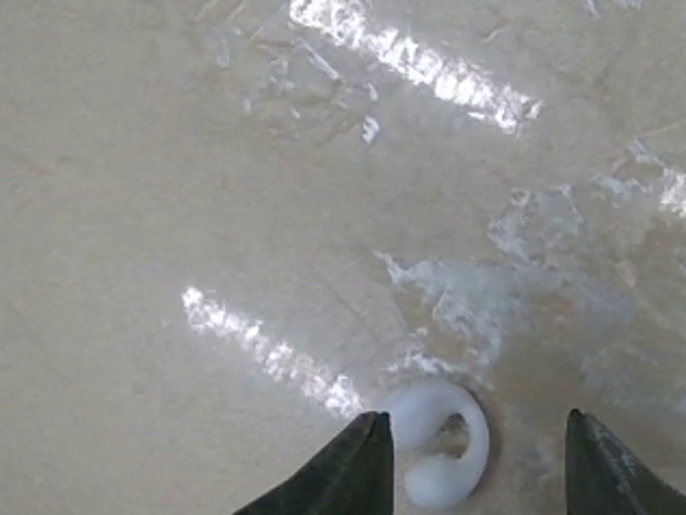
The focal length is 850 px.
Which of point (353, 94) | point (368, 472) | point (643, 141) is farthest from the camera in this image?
point (353, 94)

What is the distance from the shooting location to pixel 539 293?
180 mm

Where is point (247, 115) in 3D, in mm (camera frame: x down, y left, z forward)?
(-32, 21, 205)

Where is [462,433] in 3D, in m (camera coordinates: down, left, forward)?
(0.039, -0.026, 0.185)

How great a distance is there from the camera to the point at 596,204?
17.6 cm

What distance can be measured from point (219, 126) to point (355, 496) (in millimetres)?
124

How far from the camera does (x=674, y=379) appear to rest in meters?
0.169

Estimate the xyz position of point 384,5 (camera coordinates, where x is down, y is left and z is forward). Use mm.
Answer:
(-55, -10, 193)

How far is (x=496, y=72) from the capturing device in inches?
7.24

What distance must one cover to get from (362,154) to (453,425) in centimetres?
6.4

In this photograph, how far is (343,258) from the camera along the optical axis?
0.196 meters

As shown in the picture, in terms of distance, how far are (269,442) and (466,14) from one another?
0.350ft

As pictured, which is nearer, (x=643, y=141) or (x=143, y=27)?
(x=643, y=141)

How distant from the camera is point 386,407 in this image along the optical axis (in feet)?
0.627

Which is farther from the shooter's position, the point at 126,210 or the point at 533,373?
the point at 126,210

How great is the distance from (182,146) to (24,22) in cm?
5.2

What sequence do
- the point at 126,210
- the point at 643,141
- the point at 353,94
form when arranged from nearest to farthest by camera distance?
the point at 643,141, the point at 353,94, the point at 126,210

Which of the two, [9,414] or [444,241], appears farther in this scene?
[9,414]

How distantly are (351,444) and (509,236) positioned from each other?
7.5cm

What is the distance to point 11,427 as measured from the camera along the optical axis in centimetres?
22.8

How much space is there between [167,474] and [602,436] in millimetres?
123

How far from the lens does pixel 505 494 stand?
18.2 cm

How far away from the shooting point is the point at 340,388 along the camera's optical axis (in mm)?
196
